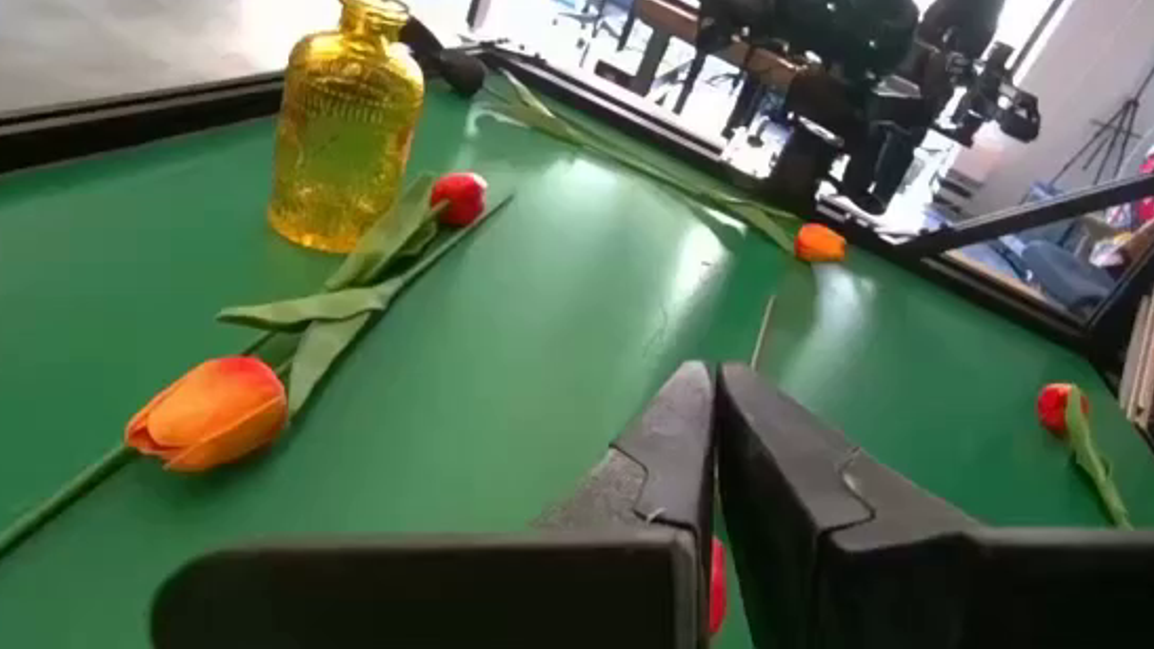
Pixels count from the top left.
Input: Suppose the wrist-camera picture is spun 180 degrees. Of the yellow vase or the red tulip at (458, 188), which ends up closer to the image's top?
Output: the red tulip
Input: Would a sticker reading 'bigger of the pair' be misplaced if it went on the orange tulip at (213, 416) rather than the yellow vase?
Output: yes
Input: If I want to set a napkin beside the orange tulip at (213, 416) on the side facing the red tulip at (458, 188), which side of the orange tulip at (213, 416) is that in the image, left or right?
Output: right
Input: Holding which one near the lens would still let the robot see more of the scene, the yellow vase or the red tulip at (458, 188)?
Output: the red tulip
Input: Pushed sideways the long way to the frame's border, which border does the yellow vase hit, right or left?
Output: right
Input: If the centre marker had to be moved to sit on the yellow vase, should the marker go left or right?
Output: left
